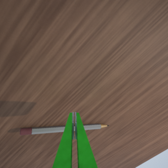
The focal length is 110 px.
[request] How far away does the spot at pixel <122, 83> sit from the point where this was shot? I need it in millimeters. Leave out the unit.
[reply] 144
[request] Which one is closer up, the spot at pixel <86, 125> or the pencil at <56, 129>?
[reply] pencil at <56, 129>
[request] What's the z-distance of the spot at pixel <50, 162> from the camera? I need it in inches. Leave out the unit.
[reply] 8.3
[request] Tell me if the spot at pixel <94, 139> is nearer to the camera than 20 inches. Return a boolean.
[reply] true
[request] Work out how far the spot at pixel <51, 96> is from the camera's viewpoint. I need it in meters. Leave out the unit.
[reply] 0.117
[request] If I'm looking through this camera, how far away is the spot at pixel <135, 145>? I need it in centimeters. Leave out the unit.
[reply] 30.8
